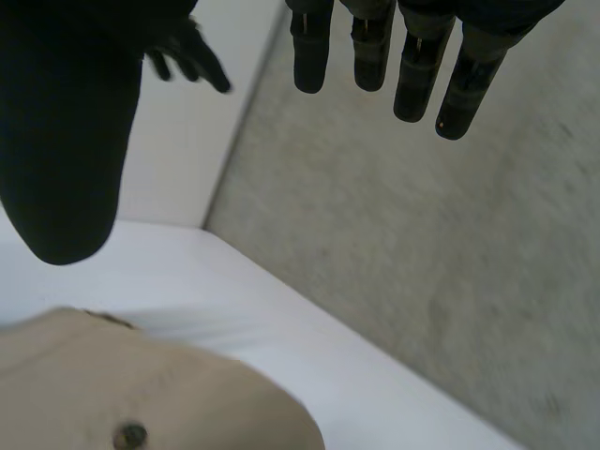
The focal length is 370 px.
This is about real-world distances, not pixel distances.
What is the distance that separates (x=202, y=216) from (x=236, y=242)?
4.88 inches

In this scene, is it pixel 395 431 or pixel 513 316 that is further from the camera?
pixel 513 316

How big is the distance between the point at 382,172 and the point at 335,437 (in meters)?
0.453

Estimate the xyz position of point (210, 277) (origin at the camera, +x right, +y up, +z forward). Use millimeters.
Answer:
(-152, -97, 653)

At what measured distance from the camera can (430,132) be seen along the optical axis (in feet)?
2.070

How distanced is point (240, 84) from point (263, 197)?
0.277 m

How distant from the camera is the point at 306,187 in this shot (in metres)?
0.781

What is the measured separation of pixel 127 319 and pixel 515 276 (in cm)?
52.8

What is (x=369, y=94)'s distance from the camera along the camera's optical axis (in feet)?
2.319

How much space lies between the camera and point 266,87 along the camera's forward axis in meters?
0.883

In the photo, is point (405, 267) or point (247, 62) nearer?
point (405, 267)

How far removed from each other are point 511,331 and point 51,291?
608mm

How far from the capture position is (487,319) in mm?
549

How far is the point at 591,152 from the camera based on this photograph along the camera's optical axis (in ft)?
1.625

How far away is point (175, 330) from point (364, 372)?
27.4 centimetres

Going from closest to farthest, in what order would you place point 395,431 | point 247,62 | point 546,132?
point 395,431, point 546,132, point 247,62

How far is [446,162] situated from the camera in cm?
61.0

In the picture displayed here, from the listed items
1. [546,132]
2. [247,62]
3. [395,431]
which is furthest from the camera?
[247,62]

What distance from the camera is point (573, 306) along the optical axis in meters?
0.490

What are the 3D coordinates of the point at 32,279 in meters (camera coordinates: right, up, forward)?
(-0.308, -0.068, 0.426)

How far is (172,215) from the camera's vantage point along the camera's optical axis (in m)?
0.867

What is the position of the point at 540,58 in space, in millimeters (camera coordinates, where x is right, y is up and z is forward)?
(362, 243, 543)

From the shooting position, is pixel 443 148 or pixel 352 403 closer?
pixel 352 403
